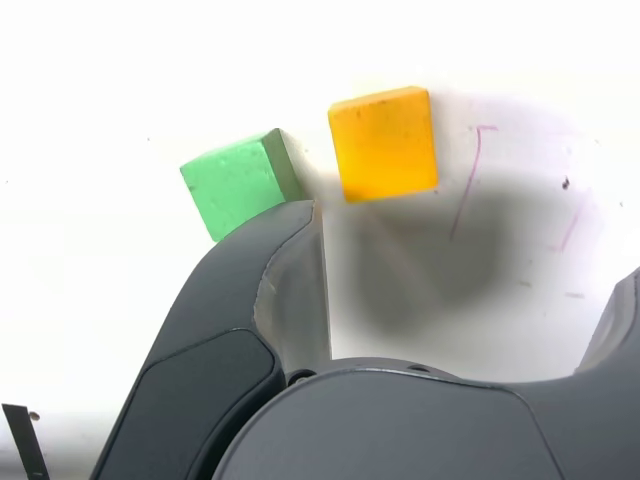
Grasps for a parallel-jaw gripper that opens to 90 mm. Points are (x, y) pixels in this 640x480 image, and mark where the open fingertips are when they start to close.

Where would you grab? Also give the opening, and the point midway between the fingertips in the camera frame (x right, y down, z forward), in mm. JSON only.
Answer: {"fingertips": [[315, 151], [445, 123]], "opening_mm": 63, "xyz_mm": [30, -49, 188]}

